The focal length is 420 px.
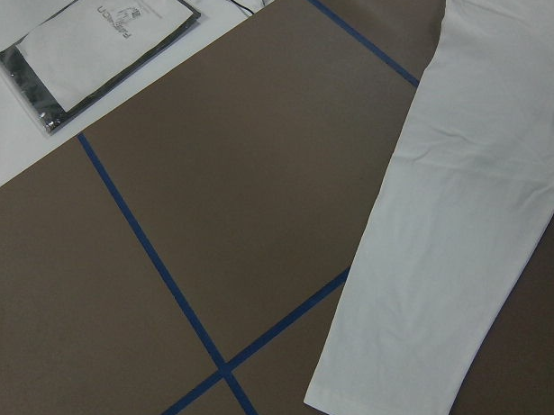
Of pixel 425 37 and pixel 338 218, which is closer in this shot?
pixel 338 218

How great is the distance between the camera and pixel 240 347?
452mm

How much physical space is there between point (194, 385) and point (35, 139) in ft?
1.843

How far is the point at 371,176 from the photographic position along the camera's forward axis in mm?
508

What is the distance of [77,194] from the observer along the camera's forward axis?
0.566 m

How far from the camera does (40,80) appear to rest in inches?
31.94

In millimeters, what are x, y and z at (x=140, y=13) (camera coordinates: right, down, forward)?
(-275, -389, 839)

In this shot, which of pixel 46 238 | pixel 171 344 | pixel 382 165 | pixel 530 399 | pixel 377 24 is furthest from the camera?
pixel 377 24

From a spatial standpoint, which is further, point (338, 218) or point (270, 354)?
point (338, 218)

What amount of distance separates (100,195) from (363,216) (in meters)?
0.345

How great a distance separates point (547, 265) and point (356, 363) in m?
0.224

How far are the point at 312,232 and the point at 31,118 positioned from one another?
1.987ft

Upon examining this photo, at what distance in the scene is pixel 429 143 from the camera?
0.512m

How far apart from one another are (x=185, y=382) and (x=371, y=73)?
449mm

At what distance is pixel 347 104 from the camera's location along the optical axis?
1.819ft

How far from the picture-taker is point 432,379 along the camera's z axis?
1.349 ft

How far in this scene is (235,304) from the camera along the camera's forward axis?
1.546ft

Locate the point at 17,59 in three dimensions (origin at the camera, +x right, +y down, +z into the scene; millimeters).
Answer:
(-527, -300, 845)

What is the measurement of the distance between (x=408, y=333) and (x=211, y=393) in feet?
0.704

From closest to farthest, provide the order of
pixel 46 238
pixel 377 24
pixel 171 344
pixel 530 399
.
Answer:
1. pixel 530 399
2. pixel 171 344
3. pixel 46 238
4. pixel 377 24

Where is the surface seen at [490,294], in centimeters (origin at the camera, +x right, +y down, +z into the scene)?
(22.0, 9.0, 43.4)

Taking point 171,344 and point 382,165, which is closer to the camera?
point 171,344

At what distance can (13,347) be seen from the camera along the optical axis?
49.1 centimetres
